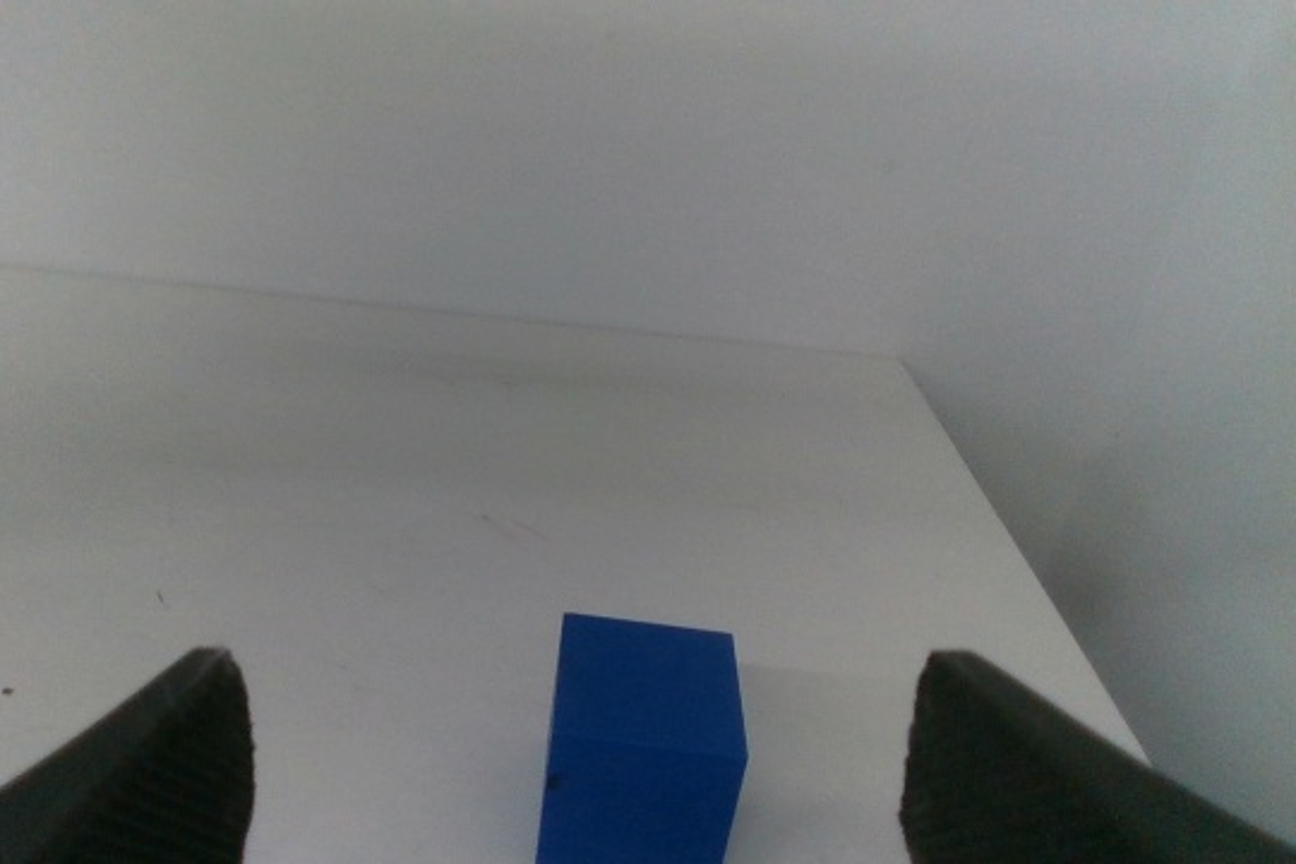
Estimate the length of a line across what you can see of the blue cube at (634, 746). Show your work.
Real size ≈ 4.7 cm
Opposite edges: (551, 737), (746, 759)
Apparent size = √((746 − 551)² + (759 − 737)²) = 196 px
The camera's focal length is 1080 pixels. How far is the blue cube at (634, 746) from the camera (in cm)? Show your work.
Distance = focal length × real size ÷ apparent size = 1080 × 4.7 ÷ 196 = 25.9 cm
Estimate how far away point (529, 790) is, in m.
0.314
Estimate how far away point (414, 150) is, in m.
0.612
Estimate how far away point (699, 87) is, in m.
0.587
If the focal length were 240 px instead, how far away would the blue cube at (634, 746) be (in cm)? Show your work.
Distance = focal length × real size ÷ apparent size = 240 × 4.7 ÷ 196 = 5.8 cm
